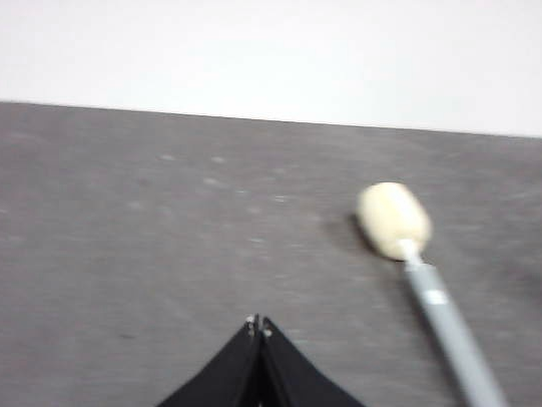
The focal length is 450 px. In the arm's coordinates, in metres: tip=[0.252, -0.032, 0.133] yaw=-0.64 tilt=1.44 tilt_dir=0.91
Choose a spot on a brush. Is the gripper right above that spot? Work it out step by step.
Brush: pixel (427, 296)
Where the gripper would land: below the image
Offset right in the image ≈ 0.150 m
Offset up in the image ≈ 0.194 m
Image right, in the arm's axes = (cos(yaw), sin(yaw)) = (cos(-0.64), sin(-0.64)) = (0.802, -0.597)
Image up, in the arm's axes = (-sin(yaw), cos(yaw)) = (0.597, 0.802)
Move = offset right × image right + offset up × image up = 0.150 × (0.802, -0.597) + 0.194 × (0.597, 0.802) = (0.236, 0.066) m
Target = tip + move = (0.252, -0.032) + (0.236, 0.066) = (0.488, 0.034) m
Distance to move = √(0.236² + 0.066²) = 0.245 m
Lined up (within 0.02 m)? 0.245 ≥ 0.02, so no
